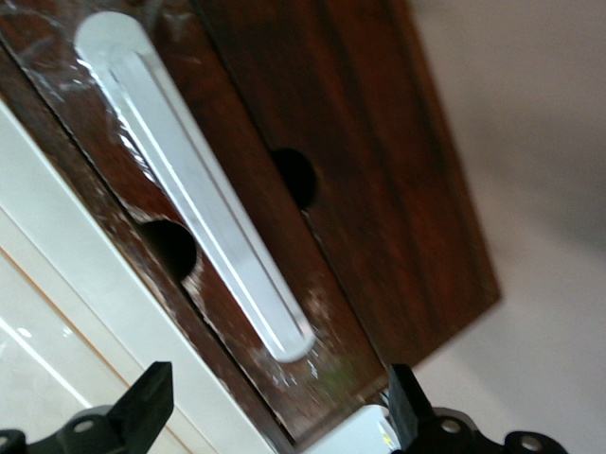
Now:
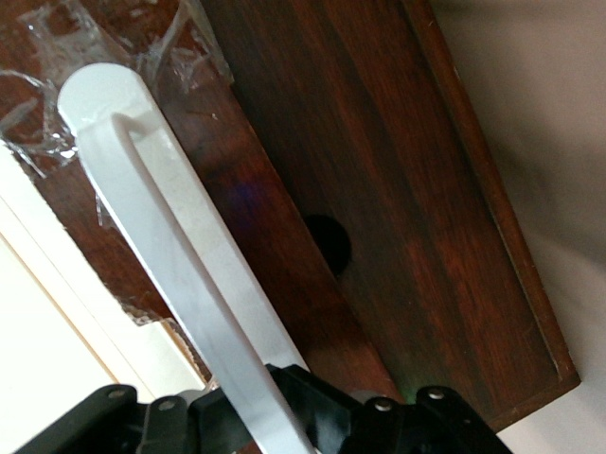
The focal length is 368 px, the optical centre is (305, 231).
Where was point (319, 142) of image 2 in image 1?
[292, 74]
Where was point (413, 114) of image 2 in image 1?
[377, 53]
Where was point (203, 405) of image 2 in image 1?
on the gripper
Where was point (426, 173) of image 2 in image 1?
[388, 111]
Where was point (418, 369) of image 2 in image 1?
[381, 298]
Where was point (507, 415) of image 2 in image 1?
[448, 331]
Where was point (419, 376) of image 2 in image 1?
[381, 304]
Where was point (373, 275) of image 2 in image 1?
[342, 209]
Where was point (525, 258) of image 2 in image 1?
[466, 192]
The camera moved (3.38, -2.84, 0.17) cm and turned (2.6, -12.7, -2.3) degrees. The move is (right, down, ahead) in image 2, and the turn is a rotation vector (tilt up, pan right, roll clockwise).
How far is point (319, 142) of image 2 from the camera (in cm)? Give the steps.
Match in image 1: (292, 74)
Lens distortion: small
Corrected for the turn = (292, 74) rotated by (-2.6, 12.7, 2.3) degrees = (380, 92)
Disparity in x = 380 − 319 = 61 px
Pixels from centre = 380 − 305 = 75 px
Depth = (focal length × move right − pixels from centre × move ahead) / disparity = (368 × 3.38 − 75 × 0.17) / 61 = (1243.84 − 12.75) / 61 = 1231.09 / 61 = 20.2 cm
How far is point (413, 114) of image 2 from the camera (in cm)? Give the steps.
Match in image 1: (377, 53)
Lens distortion: small
Corrected for the turn = (377, 53) rotated by (-2.6, 12.7, 2.3) degrees = (472, 66)
Disparity in x = 472 − 413 = 59 px
Pixels from centre = 472 − 305 = 167 px
Depth = (focal length × move right − pixels from centre × move ahead) / disparity = (368 × 3.38 − 167 × 0.17) / 59 = (1243.84 − 28.39) / 59 = 1215.45 / 59 = 20.6 cm
